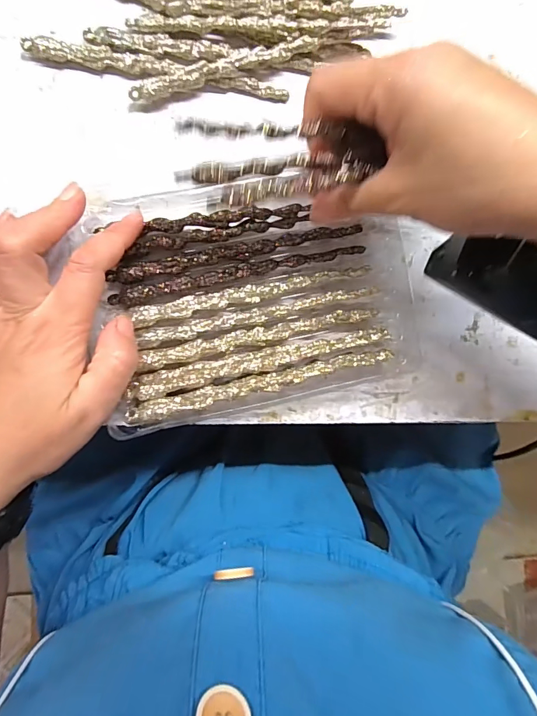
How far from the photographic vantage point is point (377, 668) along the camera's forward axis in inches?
7.08

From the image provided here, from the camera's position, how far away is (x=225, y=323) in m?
0.233

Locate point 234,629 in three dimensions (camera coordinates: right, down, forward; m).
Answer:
(-0.016, 0.114, 0.188)

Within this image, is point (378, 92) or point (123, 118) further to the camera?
point (123, 118)

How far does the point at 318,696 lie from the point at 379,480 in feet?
0.797

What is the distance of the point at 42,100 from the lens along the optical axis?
0.211 metres

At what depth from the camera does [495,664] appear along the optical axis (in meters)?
0.188

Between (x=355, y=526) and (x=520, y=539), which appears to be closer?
(x=355, y=526)

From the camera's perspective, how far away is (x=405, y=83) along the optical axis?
5.68 inches

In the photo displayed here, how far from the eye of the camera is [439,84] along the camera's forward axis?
14.2cm

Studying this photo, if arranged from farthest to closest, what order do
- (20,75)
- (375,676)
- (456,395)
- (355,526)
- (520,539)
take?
(520,539), (355,526), (456,395), (20,75), (375,676)

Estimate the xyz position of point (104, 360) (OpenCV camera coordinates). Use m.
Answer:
(-0.081, 0.000, 0.192)

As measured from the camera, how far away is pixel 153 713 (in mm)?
162

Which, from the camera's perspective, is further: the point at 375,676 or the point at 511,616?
the point at 511,616

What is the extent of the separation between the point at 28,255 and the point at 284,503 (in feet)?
0.823

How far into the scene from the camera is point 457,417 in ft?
0.934

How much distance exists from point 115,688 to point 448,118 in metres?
0.253

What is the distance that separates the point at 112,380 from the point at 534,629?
4.762 ft

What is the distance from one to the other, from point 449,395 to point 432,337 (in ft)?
0.129

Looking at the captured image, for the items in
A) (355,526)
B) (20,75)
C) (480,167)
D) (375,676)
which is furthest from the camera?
(355,526)

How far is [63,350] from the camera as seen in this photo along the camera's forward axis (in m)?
0.186

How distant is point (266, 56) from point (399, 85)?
120 millimetres

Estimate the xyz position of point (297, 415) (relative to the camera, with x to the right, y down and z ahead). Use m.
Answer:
(0.016, 0.033, 0.260)
